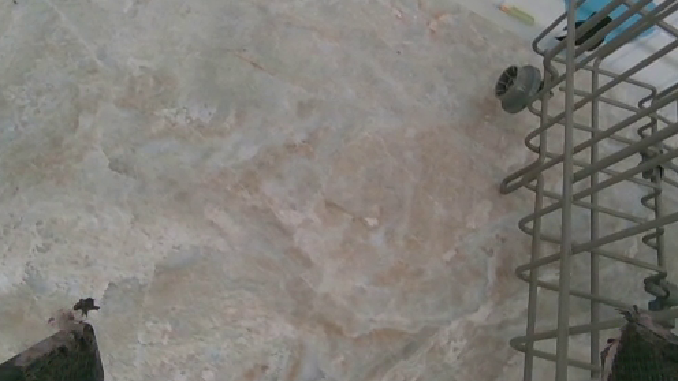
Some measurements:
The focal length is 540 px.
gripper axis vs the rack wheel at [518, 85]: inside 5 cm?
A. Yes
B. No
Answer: B. No
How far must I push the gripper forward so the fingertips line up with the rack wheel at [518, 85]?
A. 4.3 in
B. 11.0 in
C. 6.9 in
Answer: B. 11.0 in
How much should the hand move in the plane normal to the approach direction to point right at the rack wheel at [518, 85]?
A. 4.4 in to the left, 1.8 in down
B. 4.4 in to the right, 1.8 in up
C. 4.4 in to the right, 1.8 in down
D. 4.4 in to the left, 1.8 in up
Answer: C. 4.4 in to the right, 1.8 in down
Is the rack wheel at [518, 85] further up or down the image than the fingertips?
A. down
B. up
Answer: B. up
